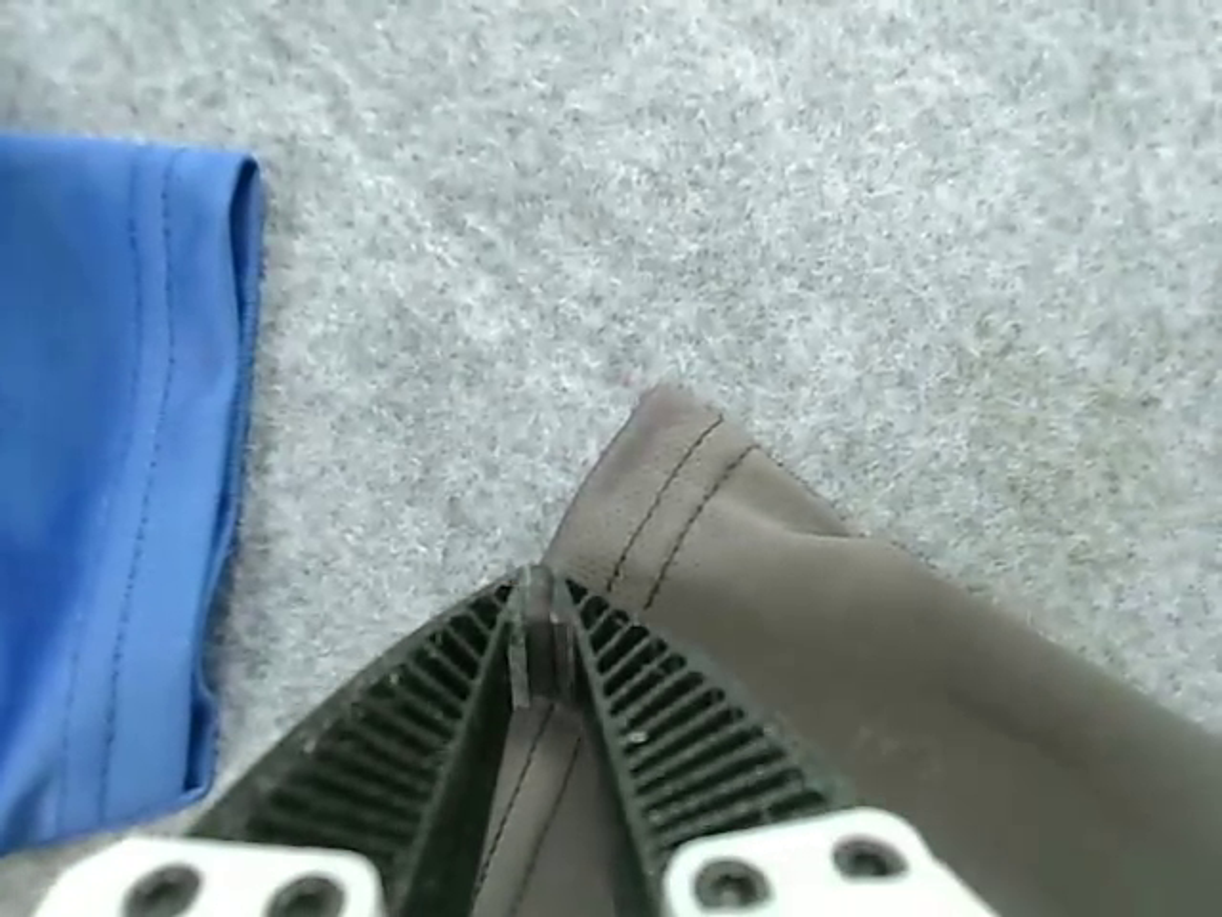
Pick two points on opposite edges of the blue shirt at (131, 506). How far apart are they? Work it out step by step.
Actual size ~ 10.3 cm
Endpoints: (131, 142), (131, 824)
Size in pixels = 824 - 142 = 682 px
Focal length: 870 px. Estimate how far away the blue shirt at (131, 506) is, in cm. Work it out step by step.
Distance from the camera = focal length * actual size / size in pixels = 870 * 10.3 / 682 = 13.1 cm
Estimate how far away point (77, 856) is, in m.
0.138
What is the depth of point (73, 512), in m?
0.132
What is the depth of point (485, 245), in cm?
14.5
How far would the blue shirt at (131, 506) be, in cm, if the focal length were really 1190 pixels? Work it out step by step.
Distance from the camera = focal length * actual size / size in pixels = 1190 * 10.3 / 682 = 18.0 cm
